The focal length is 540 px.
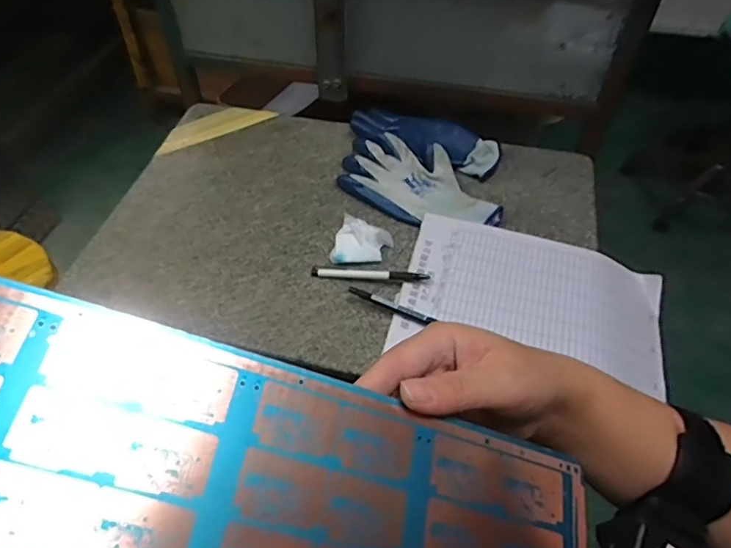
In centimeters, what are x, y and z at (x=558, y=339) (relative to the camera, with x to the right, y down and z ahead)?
(19.9, 6.8, 57.6)

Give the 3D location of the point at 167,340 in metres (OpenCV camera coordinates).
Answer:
(-0.086, 0.029, 0.230)

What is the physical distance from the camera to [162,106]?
1546 millimetres

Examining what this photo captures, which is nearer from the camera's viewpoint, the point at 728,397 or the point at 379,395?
the point at 379,395

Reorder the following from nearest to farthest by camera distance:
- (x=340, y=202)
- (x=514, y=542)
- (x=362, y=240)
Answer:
(x=514, y=542) → (x=362, y=240) → (x=340, y=202)

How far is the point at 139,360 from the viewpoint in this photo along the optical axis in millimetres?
222

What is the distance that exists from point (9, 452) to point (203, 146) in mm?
647

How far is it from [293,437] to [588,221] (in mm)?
563

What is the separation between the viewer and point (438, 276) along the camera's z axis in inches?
24.52

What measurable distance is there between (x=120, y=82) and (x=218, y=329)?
1.376 m

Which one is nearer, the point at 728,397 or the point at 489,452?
the point at 489,452

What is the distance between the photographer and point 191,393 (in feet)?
0.735

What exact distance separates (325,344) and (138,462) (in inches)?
14.42

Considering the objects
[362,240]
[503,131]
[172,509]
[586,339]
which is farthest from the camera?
[503,131]

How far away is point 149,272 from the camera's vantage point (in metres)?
0.625

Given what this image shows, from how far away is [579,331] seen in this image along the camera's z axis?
58.2cm

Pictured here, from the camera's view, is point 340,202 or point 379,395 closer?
point 379,395

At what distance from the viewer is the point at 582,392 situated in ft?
1.012

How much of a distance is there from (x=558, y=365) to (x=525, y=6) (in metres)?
0.510

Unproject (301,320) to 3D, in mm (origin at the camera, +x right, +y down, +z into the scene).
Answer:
(-71, 51, 588)

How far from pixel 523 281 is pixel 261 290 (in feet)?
0.969

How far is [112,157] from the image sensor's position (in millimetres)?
1596

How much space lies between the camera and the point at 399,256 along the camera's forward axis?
0.648 meters
